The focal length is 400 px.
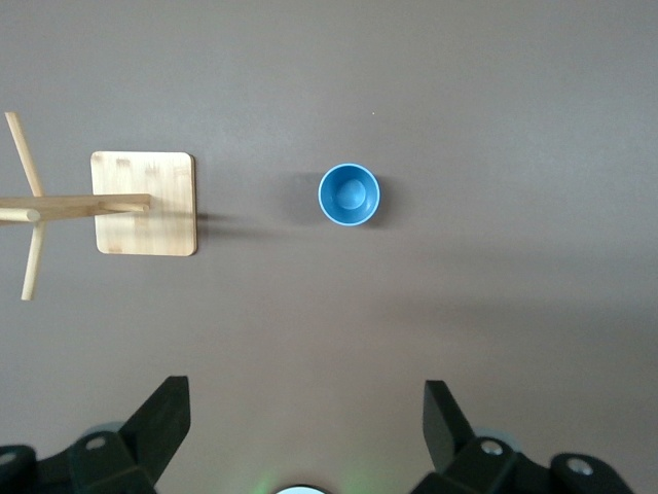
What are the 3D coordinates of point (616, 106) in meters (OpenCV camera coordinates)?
(0.413, -0.210, 0.573)

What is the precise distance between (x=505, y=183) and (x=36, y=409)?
0.87 metres

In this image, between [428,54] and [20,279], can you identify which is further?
[20,279]

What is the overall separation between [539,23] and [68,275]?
821mm

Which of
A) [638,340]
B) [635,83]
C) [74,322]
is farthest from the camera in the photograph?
[74,322]

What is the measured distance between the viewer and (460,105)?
1.913 ft

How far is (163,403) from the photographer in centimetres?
12.9

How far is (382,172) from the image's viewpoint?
1.979 ft

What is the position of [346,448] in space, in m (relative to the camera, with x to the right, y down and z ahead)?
(0.025, 0.336, 0.677)

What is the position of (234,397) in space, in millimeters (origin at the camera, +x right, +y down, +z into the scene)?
(-165, 248, 673)

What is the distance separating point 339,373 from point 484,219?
0.34m

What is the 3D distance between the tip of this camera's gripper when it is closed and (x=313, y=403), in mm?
540

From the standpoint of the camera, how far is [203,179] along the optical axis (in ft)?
2.03

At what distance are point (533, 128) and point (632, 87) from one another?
147mm

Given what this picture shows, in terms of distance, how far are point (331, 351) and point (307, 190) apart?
0.858 ft

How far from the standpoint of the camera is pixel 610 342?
62.7cm

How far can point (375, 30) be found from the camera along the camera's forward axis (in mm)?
572

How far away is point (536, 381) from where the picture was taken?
643 millimetres

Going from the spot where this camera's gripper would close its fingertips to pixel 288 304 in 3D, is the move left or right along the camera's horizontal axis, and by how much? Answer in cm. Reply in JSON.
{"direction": "left", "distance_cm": 6.0}

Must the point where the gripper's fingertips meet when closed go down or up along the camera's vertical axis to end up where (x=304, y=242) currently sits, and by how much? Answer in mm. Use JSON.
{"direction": "up", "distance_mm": 76}

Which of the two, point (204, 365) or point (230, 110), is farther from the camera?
point (204, 365)

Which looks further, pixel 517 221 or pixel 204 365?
pixel 204 365

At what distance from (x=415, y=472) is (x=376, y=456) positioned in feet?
0.24

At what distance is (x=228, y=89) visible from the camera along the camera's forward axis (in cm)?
59.5

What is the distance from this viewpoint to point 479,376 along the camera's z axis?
64.6cm

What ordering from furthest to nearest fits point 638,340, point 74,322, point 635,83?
point 74,322 → point 638,340 → point 635,83

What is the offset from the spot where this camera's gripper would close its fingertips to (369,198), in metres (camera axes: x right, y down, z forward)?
(0.064, -0.138, 0.405)
